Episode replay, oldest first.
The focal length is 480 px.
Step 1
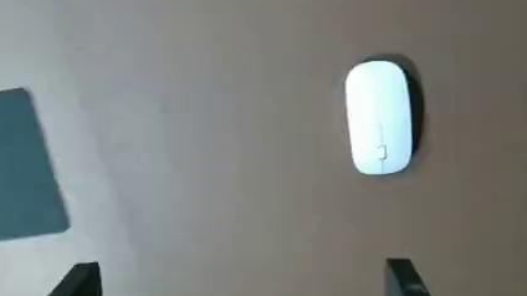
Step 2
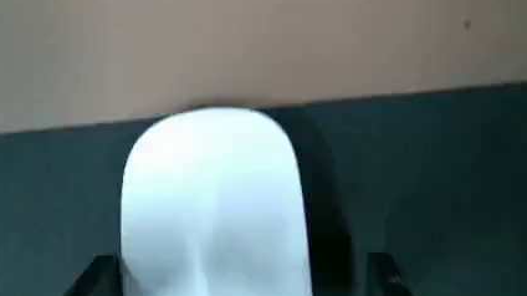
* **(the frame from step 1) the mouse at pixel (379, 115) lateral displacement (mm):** right: 107
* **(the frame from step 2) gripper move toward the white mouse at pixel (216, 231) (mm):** left: 8, then up: 16, then back: 11
